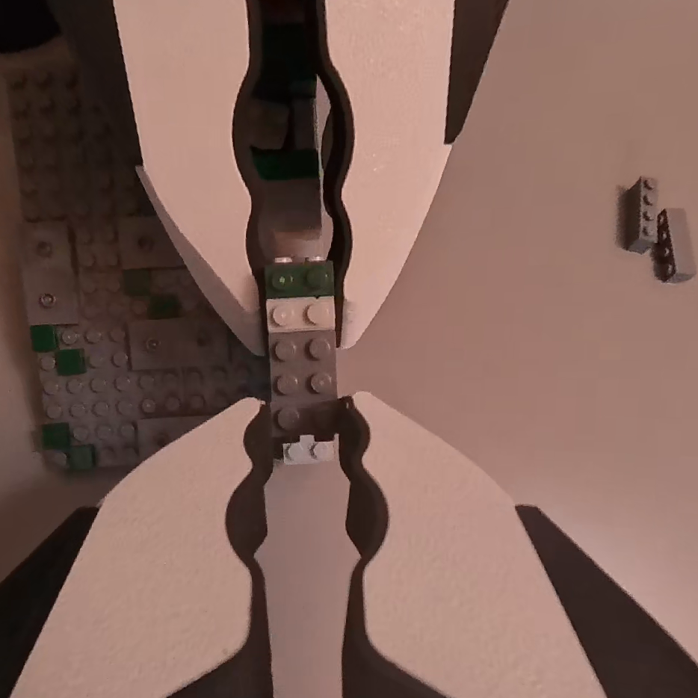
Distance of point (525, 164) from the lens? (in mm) 296 mm
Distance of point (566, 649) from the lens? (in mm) 69 mm
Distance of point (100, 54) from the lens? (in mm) 129 mm
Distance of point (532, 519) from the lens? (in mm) 91 mm
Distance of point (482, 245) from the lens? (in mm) 275 mm
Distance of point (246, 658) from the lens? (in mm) 66 mm
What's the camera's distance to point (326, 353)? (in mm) 141 mm
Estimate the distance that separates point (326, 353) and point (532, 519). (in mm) 65 mm
